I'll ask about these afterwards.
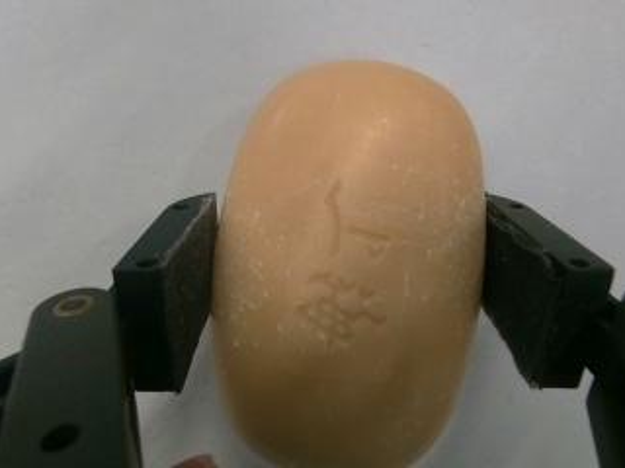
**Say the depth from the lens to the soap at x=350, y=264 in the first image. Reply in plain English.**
8.0 cm from the camera.

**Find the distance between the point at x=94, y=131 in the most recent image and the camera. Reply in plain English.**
Looks like 11.9 cm.

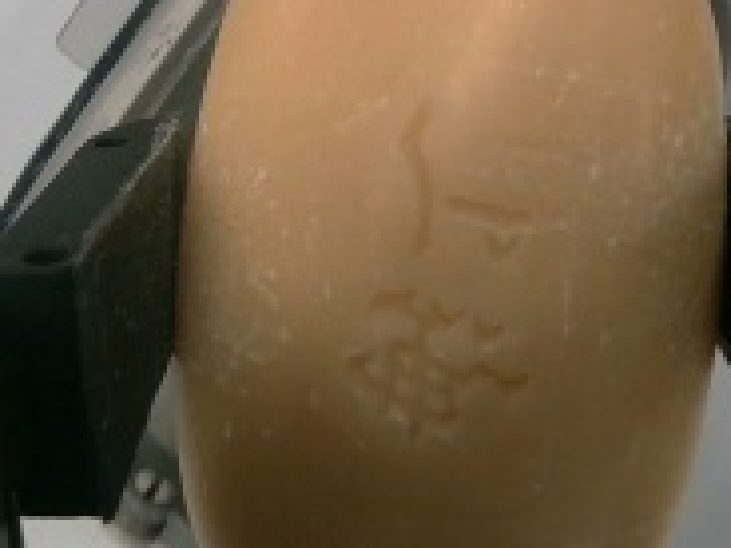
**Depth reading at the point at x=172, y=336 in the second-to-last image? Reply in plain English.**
Looks like 7.6 cm.

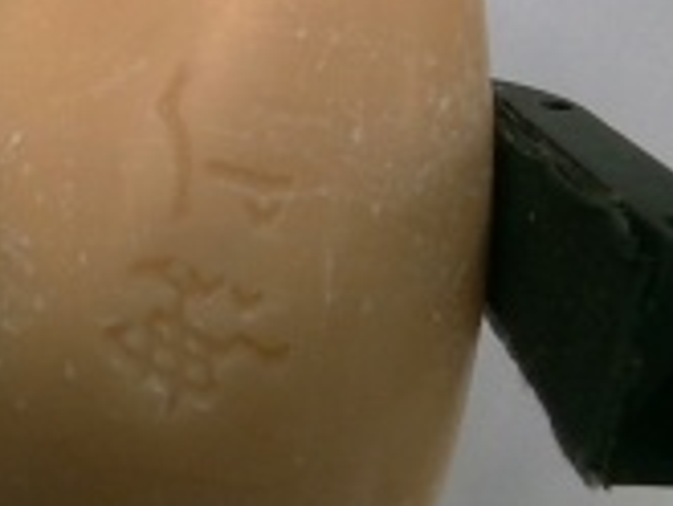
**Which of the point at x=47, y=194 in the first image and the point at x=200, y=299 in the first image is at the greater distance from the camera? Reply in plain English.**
The more distant is the point at x=47, y=194 in the first image.

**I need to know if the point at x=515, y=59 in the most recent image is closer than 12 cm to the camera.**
nope

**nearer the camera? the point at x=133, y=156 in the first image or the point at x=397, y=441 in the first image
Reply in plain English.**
That would be the point at x=397, y=441 in the first image.

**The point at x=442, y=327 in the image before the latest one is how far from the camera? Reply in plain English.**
It's 8.1 cm away.

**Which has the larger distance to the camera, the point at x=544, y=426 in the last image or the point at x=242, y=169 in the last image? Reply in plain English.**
That would be the point at x=544, y=426 in the last image.

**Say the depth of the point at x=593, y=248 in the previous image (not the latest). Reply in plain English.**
The point at x=593, y=248 in the previous image (not the latest) sits about 8.2 cm away.

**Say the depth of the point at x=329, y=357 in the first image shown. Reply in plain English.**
Looks like 8.0 cm.

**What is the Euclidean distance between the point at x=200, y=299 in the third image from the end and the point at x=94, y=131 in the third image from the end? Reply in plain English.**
It's about 6.4 cm.

